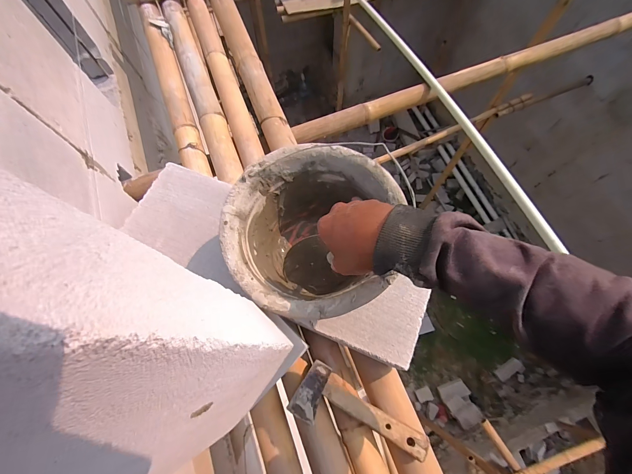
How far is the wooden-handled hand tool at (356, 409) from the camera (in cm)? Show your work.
Edges: (301, 381), (422, 462)
True size parallel to the image plane ≈ 25.3 cm
Size in the image = sqrt((422 - 301)^2 + (462 - 381)^2) = 146 px
Focal length ≈ 290 px
Distance = focal length * true size / size in the image = 290 * 25.3 / 146 = 50.3 cm
